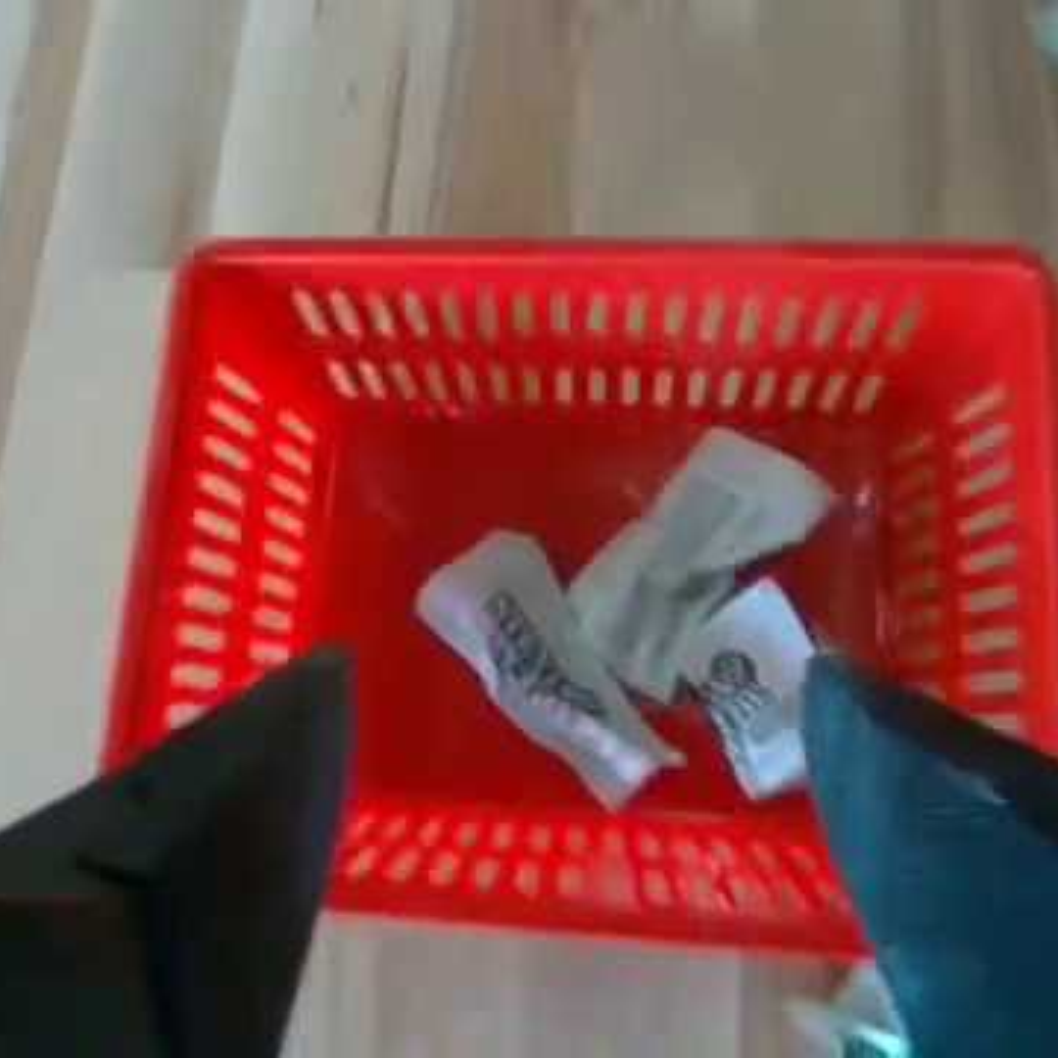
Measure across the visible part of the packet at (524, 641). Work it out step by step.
Real span ≈ 6.0 cm
Edge pixels: (461, 557), (635, 790)
Span in pixels = √((635 − 461)² + (790 − 557)²) = 291 px
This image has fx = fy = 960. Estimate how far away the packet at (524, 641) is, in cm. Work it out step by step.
Depth = focal length × real span / span in pixels = 960 × 6.0 / 291 = 19.8 cm
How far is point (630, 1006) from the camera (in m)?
0.191
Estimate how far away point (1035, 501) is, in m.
0.152
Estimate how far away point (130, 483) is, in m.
0.230
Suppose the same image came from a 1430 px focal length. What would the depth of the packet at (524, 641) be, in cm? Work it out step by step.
Depth = focal length × real span / span in pixels = 1430 × 6.0 / 291 = 29.5 cm
